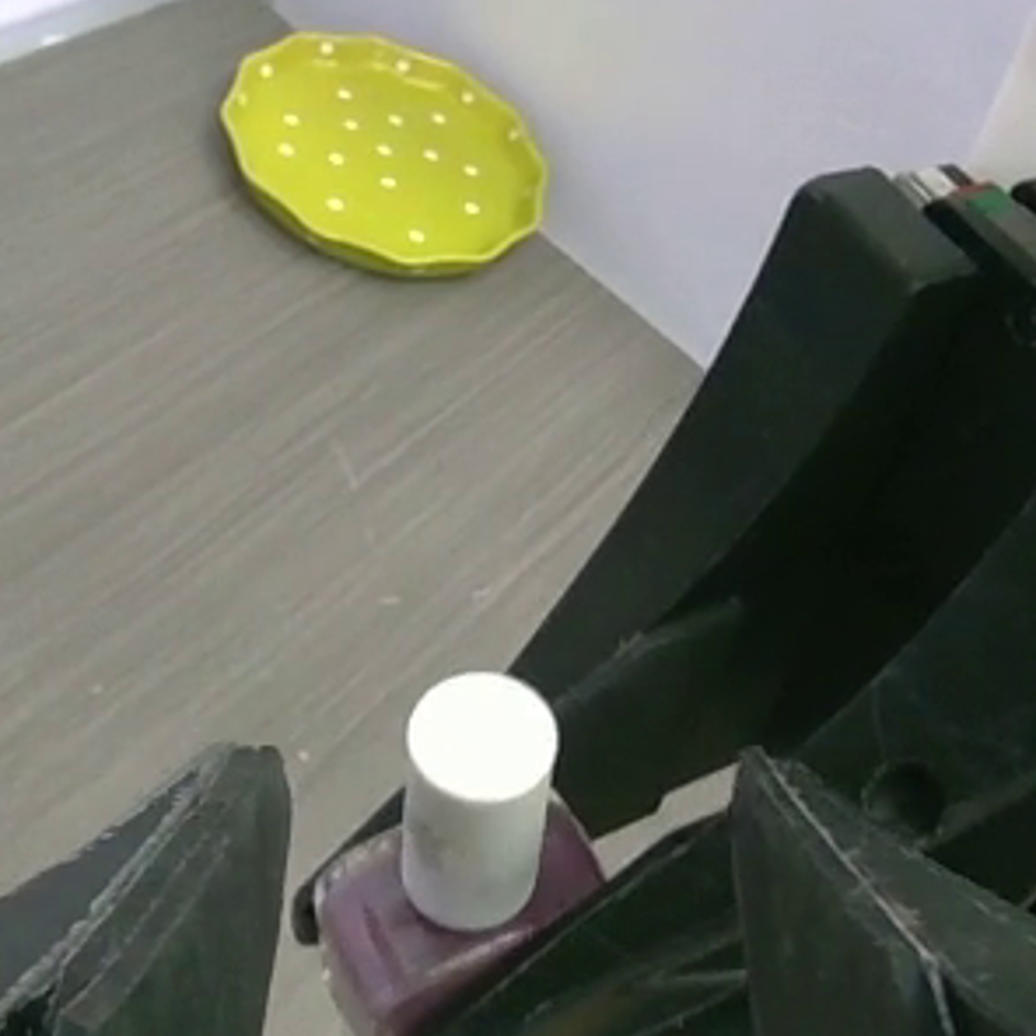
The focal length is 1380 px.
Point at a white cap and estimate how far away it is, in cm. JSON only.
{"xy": [484, 729], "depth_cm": 14.1}
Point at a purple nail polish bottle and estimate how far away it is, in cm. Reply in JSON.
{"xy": [484, 866], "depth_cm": 15.0}
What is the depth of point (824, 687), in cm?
19.6
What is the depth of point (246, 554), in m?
0.645
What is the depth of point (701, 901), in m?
0.158
